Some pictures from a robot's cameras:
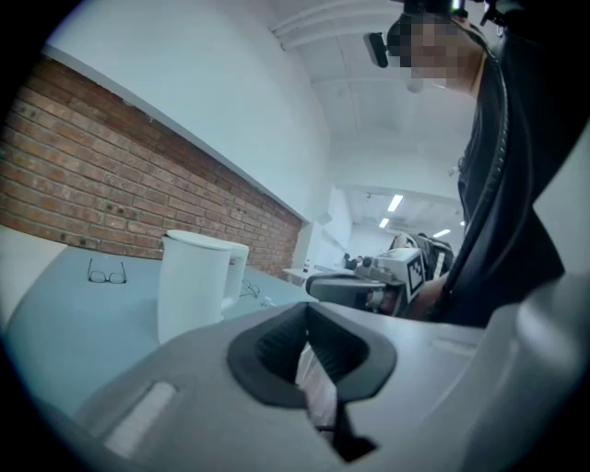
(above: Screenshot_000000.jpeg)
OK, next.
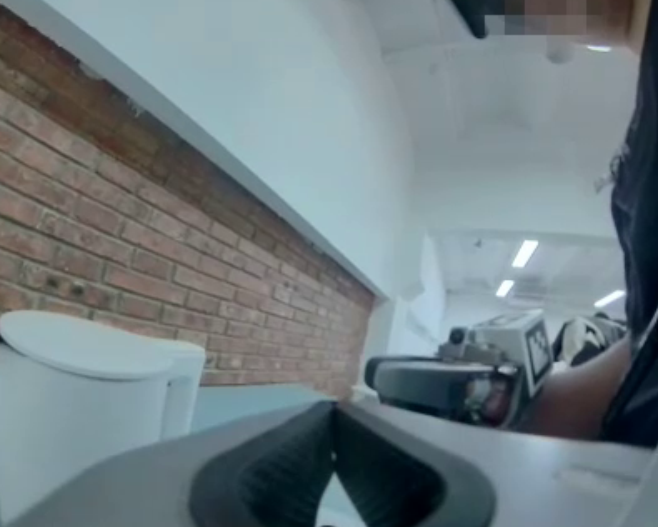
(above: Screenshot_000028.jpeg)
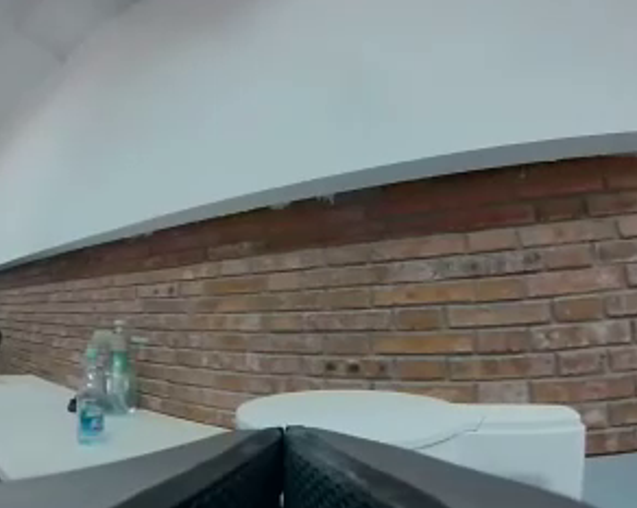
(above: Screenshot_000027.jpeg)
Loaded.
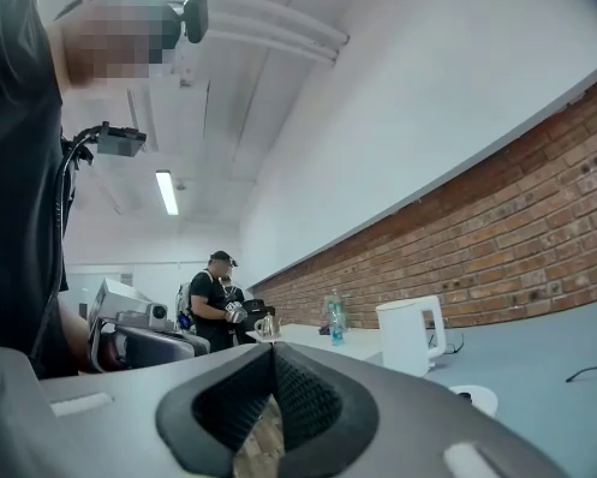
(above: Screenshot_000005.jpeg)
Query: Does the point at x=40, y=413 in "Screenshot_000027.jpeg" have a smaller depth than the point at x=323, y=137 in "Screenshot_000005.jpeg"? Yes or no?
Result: yes
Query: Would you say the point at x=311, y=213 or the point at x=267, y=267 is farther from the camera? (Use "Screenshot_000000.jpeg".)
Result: point at x=311, y=213
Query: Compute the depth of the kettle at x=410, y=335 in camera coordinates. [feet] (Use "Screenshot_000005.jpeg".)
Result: 1.5
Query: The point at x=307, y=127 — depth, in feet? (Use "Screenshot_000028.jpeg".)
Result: 3.0
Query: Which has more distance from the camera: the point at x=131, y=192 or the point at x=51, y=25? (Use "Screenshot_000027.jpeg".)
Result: point at x=51, y=25
